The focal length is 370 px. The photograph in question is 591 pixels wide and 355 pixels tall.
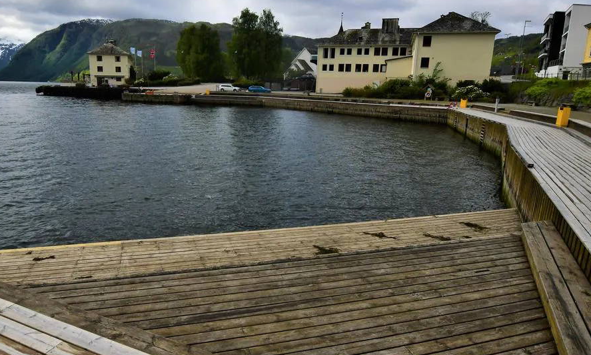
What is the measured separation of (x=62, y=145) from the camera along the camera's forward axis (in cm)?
2322

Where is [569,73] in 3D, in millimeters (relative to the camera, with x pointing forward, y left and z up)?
(50727, -34240, 13329)

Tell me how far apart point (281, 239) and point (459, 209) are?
28.6ft

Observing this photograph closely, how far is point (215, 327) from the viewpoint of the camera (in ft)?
14.1

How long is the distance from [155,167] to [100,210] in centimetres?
650

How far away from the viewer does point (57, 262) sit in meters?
6.20

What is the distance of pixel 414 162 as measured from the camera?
71.4 feet

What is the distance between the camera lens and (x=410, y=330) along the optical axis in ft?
14.8

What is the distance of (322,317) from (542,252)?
397 cm

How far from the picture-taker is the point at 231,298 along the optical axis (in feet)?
16.1

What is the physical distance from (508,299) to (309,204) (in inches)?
346

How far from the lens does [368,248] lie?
7.38m

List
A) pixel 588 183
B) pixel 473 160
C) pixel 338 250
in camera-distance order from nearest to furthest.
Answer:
pixel 338 250, pixel 588 183, pixel 473 160

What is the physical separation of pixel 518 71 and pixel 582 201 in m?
84.5

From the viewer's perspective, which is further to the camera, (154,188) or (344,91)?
(344,91)

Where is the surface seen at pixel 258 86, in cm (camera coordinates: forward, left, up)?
(7527, 785, 1871)

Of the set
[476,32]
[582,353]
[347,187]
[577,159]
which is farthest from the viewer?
[476,32]

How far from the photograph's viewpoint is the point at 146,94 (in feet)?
200

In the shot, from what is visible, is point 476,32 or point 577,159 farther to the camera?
point 476,32

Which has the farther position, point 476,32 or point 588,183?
point 476,32

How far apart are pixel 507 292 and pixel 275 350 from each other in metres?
3.43

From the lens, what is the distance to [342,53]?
6322 centimetres

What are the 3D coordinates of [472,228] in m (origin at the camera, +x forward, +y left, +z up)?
(8.84, -3.86, -1.10)
